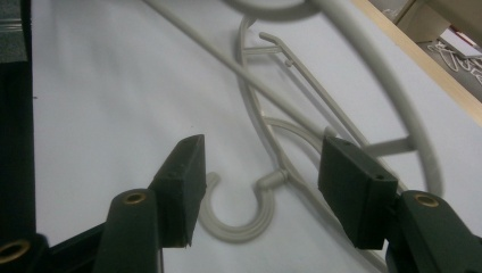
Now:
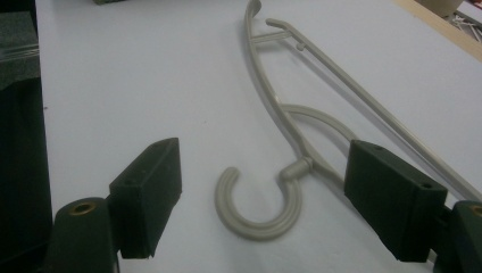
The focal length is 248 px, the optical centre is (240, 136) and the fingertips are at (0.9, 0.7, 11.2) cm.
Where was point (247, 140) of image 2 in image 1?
[230, 148]
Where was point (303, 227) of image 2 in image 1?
[273, 232]
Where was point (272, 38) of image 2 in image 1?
[263, 51]
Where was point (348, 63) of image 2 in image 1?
[331, 83]
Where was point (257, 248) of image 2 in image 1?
[230, 250]
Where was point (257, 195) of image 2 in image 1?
[234, 200]
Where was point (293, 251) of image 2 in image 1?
[262, 254]
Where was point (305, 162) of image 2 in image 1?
[281, 173]
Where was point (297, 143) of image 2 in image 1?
[275, 155]
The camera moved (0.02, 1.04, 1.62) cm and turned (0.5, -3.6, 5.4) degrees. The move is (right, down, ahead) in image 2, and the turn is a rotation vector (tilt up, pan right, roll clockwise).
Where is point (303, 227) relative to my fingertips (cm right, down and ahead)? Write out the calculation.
Match in image 1: (273, 232)
Lens distortion: small
Corrected for the turn = (273, 232) rotated by (-0.5, 3.6, -5.4) degrees = (298, 231)
Shift in x = 298 - 303 = -5 px, too small to triangulate
Depth by eye ≈ 18.3 cm
Right of the camera = (x - centre x) * depth / focal length = (303 - 240) * 18.3 / 248 = 4.6 cm
Down from the camera = (y - centre y) * depth / focal length = (227 - 136) * 18.3 / 248 = 6.7 cm
Offset = (right, down, depth) - fingertips = (4.6, 6.7, 18.3) - (0.9, 0.7, 11.2) = (3.7, 6.0, 7.1) cm
Between the fingers? no
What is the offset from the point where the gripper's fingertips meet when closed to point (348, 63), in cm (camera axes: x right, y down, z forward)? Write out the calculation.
Match in image 1: (331, 83)
Lens distortion: small
Corrected for the turn = (331, 83) rotated by (-0.5, 3.6, -5.4) degrees = (343, 75)
Shift in y = 75 - 63 = 12 px
Pixels from centre = 75 - 136 = -61 px
Depth = (focal length * move down - pixels from centre * move ahead) / shift = (248 * 1.04 - (-61) * 1.62) / 12 = (257.92 - (-98.82)) / 12 = 356.74 / 12 = 29.7 cm
Right of the camera ≈ 13.1 cm
Down from the camera ≈ -8.9 cm
Offset = (right, down, depth) - fingertips = (13.1, -8.9, 29.7) - (0.9, 0.7, 11.2) = (12.2, -9.6, 18.5) cm
Between the fingers? no
